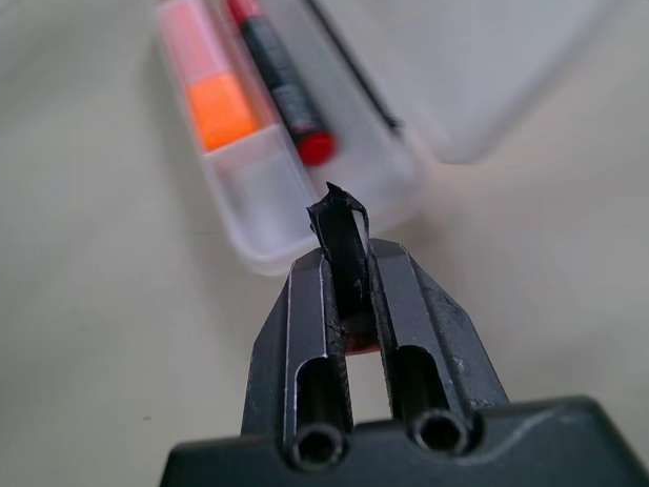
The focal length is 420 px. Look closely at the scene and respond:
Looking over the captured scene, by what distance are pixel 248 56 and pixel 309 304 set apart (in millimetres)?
180

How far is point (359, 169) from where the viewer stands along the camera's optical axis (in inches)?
7.69

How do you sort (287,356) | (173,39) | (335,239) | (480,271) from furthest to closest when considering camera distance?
(173,39) > (480,271) > (335,239) > (287,356)

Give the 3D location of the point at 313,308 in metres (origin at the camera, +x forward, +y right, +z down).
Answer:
(0.074, -0.002, 0.012)

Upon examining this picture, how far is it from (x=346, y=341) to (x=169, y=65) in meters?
0.217

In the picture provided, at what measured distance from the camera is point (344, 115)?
21.1 cm

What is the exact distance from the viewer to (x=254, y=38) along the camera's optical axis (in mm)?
214

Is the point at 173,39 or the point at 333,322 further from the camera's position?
the point at 173,39

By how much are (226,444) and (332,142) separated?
161 millimetres

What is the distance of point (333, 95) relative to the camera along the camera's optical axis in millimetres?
217

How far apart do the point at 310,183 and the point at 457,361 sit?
0.140m

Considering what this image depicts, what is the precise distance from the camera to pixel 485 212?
0.185 metres

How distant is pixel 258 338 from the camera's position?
73mm

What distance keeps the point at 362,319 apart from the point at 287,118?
13.0 centimetres

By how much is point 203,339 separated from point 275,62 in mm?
137

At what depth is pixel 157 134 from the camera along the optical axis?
0.217m

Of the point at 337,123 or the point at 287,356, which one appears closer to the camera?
the point at 287,356

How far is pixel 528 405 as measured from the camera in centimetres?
5.1

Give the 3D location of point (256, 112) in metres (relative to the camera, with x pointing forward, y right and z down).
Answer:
(0.199, -0.033, -0.063)

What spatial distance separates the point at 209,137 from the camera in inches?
7.53

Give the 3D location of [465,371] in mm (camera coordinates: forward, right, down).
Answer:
(62, 21, 19)

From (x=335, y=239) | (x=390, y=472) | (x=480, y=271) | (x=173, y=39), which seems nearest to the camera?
(x=390, y=472)

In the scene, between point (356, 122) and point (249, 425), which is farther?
point (356, 122)
